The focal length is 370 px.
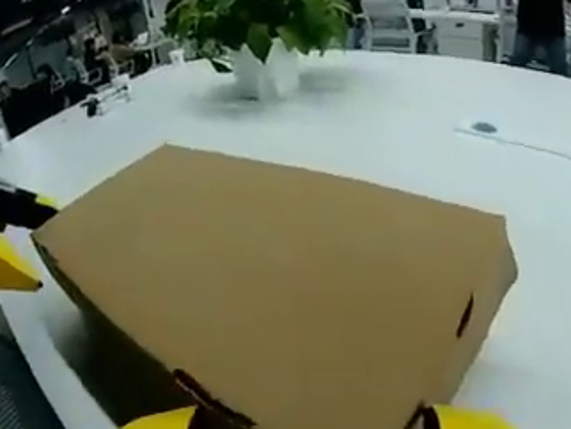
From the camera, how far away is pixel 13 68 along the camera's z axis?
4.942 m

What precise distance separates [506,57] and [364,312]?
3184 millimetres

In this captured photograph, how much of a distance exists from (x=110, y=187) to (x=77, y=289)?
0.374 feet

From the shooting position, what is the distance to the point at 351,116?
60.4cm

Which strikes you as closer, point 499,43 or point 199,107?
point 199,107

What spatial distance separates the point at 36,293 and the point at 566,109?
0.900 m

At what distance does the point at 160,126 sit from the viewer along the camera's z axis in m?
0.758

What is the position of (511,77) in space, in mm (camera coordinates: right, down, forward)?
(556, -361, 770)

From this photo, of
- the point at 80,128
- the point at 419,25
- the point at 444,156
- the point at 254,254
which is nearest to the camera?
the point at 254,254

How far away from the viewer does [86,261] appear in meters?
0.206

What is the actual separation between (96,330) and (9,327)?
0.424 feet

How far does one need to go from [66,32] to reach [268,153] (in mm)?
7010

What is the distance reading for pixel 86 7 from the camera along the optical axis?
210.33 inches

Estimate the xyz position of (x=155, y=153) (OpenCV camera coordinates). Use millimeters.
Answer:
(-119, -57, 324)

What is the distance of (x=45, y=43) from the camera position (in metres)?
5.172

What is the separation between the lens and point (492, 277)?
0.490 ft

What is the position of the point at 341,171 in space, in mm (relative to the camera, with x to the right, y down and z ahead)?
(66, -52, 440)

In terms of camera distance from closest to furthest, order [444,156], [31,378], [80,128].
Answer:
[31,378] → [444,156] → [80,128]

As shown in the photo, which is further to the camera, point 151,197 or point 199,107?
point 199,107

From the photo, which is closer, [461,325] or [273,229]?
[461,325]

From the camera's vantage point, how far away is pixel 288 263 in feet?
0.557

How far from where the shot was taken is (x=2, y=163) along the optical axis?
37.46 inches

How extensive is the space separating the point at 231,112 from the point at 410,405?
2.320 feet
